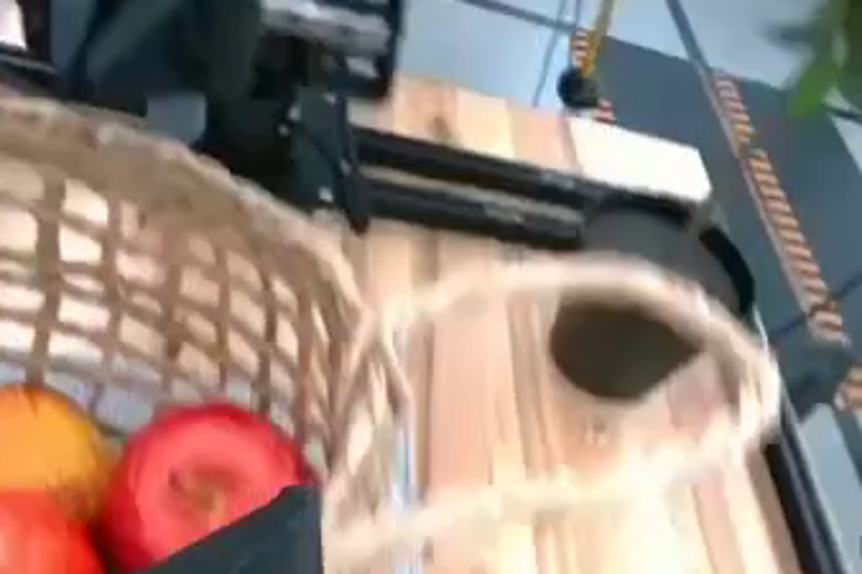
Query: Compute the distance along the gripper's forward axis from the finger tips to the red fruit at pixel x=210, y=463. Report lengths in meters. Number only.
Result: 0.176
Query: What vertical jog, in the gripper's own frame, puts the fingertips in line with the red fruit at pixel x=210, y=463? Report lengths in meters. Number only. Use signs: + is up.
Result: -0.078
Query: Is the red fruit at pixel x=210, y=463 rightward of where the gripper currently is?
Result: No
